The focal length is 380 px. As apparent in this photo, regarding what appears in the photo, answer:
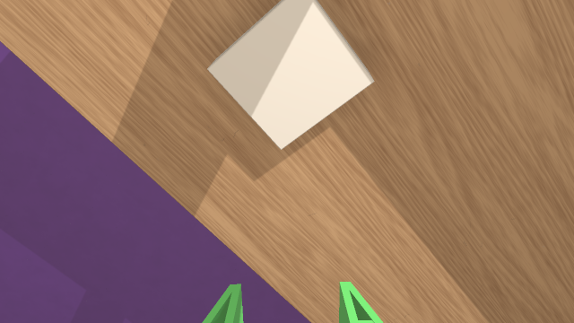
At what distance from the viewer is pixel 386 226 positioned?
0.412 metres

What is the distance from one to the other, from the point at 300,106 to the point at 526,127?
0.216 m

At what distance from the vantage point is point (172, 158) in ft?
1.253

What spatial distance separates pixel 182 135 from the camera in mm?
370

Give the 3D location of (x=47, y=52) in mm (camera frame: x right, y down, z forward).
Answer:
(-213, -97, 336)

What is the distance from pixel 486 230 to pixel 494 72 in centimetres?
17.5

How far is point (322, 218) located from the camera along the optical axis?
0.410 meters

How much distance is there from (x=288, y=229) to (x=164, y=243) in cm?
96.0

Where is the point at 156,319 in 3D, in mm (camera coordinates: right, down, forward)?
(-499, 605, 1443)

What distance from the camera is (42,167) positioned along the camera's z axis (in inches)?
44.90

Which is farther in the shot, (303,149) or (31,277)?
(31,277)

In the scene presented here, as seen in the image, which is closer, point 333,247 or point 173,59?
point 173,59

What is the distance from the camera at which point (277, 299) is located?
136.7cm

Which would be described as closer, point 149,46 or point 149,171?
point 149,46

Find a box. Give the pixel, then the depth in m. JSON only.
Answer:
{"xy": [291, 70], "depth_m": 0.297}

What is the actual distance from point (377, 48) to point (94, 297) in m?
1.462

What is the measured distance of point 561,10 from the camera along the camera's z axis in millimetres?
304

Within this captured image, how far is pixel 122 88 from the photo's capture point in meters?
0.349
